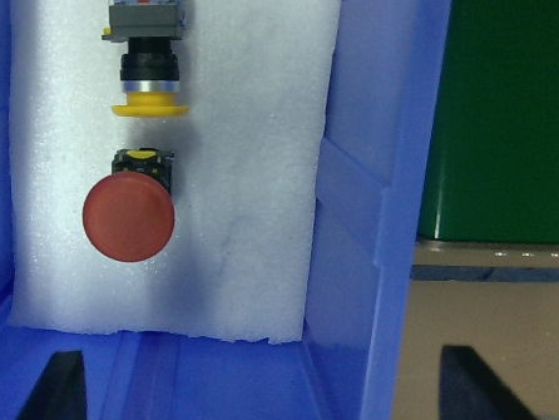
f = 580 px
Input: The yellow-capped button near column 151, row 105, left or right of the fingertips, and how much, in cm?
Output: left by 4.3 centimeters
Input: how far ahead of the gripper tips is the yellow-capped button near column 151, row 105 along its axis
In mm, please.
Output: 126 millimeters
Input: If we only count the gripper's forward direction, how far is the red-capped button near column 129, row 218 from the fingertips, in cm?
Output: 8.1 centimeters
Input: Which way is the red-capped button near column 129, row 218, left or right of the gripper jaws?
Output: left
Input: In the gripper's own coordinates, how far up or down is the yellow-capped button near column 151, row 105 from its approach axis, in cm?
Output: up by 6.7 centimeters
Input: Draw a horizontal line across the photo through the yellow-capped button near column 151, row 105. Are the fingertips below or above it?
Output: below
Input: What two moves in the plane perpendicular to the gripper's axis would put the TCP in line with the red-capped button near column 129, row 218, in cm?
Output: left by 4.7 centimeters, up by 2.2 centimeters
